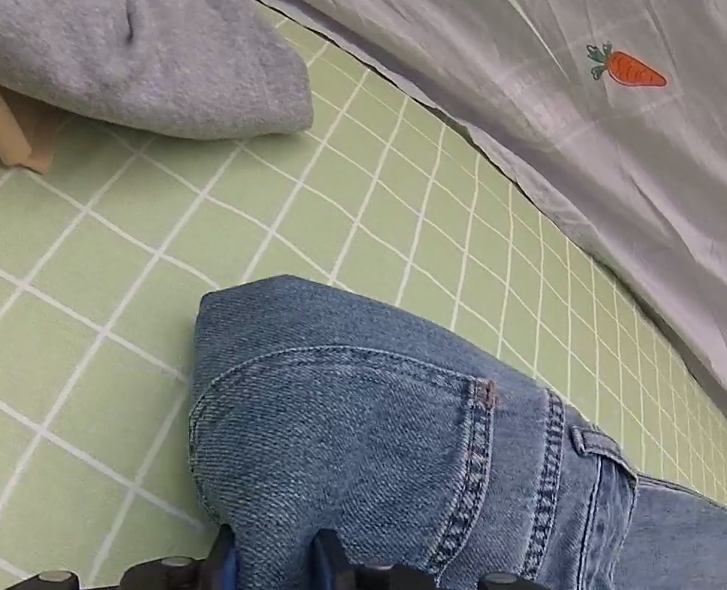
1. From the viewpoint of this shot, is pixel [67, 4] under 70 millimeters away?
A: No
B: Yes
A
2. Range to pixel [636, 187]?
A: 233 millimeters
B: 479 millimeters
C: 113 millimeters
B
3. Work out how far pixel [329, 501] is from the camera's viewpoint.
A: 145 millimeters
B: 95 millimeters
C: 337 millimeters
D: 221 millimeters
A
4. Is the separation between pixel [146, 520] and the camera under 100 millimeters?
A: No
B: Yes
A
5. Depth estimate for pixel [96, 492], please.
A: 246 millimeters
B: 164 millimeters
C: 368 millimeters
B
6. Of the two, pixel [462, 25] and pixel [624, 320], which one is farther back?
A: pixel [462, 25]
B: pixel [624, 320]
B
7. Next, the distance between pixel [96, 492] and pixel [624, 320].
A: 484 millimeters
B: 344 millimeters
A
